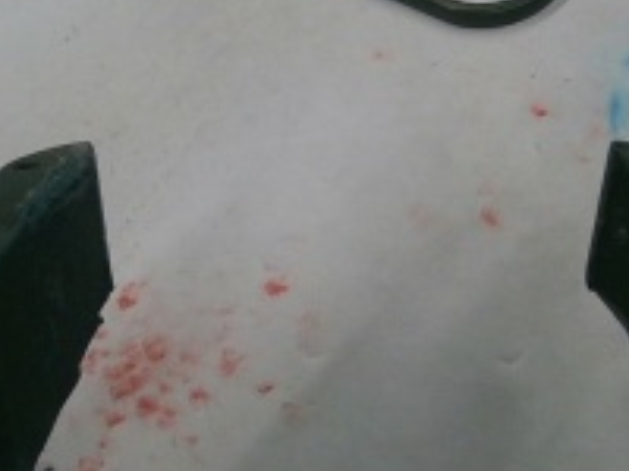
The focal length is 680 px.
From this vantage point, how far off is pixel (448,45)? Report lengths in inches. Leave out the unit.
6.4

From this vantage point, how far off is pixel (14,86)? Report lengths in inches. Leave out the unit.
7.4

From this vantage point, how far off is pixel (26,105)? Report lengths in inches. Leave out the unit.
7.2

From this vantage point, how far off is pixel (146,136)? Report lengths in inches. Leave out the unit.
6.6

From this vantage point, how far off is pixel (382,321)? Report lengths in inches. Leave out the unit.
5.1

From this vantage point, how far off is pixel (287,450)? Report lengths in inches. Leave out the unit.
4.8

